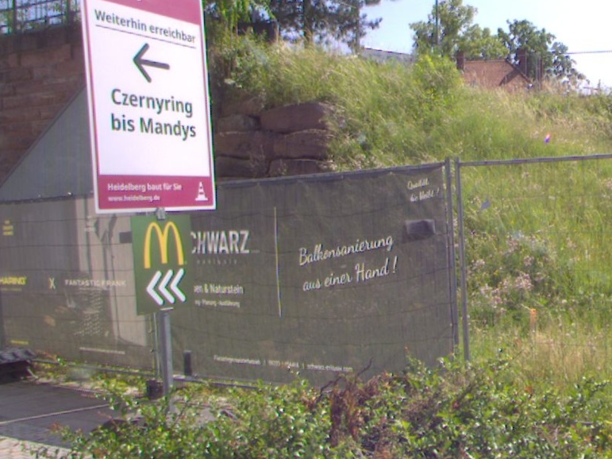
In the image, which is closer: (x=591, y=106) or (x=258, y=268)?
(x=258, y=268)

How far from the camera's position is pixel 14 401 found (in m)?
8.26

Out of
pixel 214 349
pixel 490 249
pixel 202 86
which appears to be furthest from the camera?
pixel 490 249

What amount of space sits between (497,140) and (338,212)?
8.47m

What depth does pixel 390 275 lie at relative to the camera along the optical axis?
6027 mm

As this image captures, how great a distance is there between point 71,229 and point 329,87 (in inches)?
282

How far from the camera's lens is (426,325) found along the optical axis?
5831 mm

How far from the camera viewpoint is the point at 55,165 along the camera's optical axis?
16.5m

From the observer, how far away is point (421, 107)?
14881 mm

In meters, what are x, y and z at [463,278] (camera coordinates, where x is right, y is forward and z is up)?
(1.15, 5.62, -0.35)

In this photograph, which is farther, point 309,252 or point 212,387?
point 212,387

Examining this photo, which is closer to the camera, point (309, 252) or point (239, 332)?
point (309, 252)

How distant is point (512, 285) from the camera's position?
942cm

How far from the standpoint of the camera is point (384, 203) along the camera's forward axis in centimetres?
602

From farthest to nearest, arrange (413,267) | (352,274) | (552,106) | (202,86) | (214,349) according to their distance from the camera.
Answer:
(552,106), (214,349), (352,274), (413,267), (202,86)

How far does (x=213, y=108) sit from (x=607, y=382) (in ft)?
11.2

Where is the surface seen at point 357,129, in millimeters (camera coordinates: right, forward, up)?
(953, 14266, 1724)

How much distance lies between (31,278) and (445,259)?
18.2ft

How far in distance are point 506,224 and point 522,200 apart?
77 cm

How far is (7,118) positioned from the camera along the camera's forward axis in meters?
17.7

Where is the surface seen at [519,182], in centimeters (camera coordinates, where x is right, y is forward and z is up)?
(360, 1284, 79)

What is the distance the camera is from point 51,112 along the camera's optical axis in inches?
665

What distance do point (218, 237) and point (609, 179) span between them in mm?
8851
